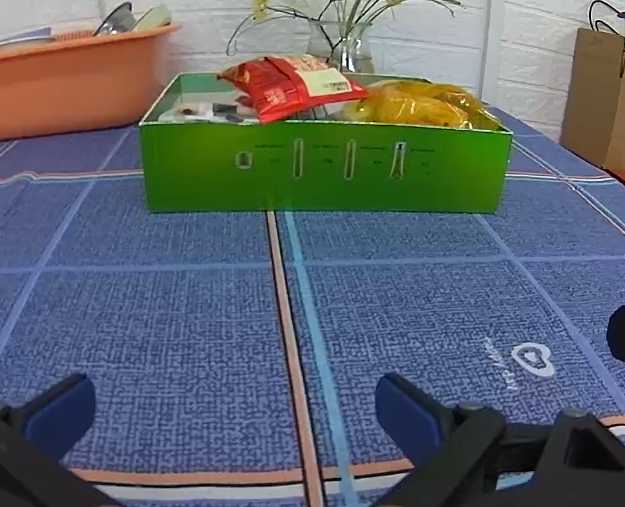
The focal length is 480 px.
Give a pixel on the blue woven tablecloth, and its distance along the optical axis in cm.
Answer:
[173, 299], 24.8 cm

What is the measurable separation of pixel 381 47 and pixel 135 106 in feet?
1.40

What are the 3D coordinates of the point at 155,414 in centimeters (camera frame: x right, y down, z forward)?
(-6.3, 6.6, 18.1)

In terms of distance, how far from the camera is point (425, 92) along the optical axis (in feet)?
1.08

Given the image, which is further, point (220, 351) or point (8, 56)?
point (8, 56)

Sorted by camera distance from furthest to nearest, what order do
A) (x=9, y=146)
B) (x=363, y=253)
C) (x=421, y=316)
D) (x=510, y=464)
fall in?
1. (x=9, y=146)
2. (x=363, y=253)
3. (x=421, y=316)
4. (x=510, y=464)

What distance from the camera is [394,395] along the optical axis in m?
0.12

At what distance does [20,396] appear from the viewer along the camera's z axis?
17.5 centimetres

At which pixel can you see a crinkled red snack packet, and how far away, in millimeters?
(288,84), 316 millimeters

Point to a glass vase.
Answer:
[343, 45]

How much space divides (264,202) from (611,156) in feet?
2.34

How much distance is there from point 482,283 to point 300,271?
0.11 metres

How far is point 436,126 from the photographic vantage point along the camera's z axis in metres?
0.32

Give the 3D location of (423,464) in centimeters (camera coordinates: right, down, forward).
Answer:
(2.0, 3.6, 7.6)

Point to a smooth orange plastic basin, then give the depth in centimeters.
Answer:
(57, 84), 45.6 centimeters

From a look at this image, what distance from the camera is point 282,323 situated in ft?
0.78

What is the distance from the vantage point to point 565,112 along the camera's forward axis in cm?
83.1

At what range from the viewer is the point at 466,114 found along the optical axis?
34.2 cm

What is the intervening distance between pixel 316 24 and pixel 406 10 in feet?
0.64

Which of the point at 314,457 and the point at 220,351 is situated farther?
the point at 220,351

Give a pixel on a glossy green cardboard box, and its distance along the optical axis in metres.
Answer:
(324, 171), 0.329 metres

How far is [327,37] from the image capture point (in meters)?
0.63
